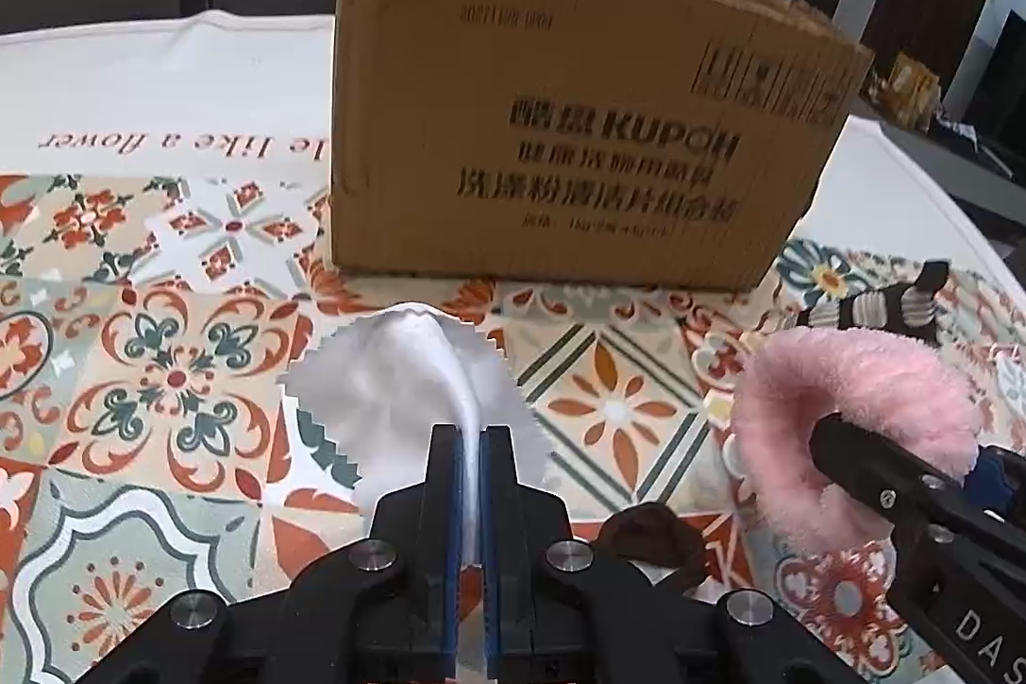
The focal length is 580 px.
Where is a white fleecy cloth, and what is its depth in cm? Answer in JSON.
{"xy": [399, 371], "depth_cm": 13.3}
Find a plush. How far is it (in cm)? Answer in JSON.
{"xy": [887, 384], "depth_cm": 13.2}
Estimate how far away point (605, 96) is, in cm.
21.2
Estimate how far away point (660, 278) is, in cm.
28.7
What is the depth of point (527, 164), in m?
0.232
